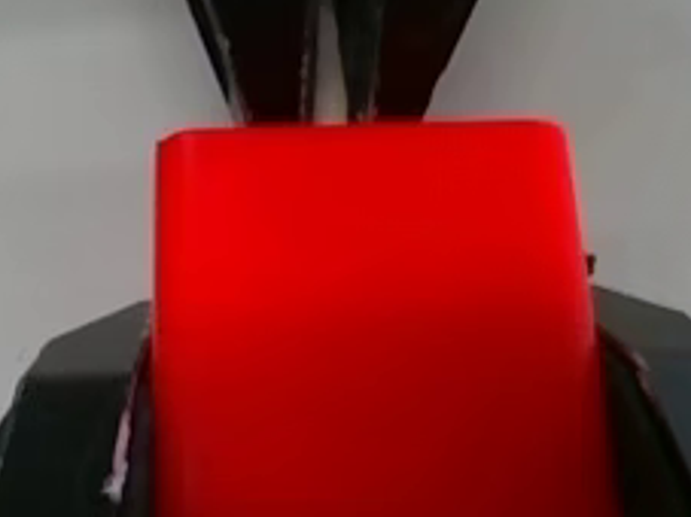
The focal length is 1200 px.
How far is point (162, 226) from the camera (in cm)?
8.0
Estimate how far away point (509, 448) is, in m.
0.073
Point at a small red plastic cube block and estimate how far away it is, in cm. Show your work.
Position in the image: (378, 418)
Edge pixels: (152, 361), (593, 350)
Apparent size = √((593 - 152)² + (361 - 350)²) = 441 px
Real size ≈ 2.8 cm
Distance from the camera = focal length × real size / apparent size = 1200 × 2.8 / 441 = 7.6 cm
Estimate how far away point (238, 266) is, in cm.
7.8
